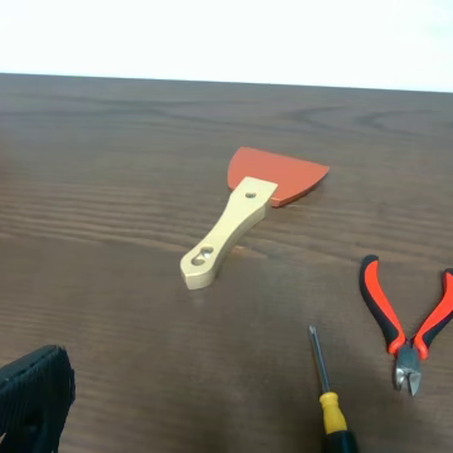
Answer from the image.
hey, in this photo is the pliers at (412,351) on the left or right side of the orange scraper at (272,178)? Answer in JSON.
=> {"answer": "right"}
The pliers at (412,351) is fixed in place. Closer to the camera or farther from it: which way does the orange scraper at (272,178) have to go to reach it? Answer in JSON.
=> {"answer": "closer"}
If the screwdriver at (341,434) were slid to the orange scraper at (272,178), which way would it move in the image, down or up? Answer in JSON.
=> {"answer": "up"}
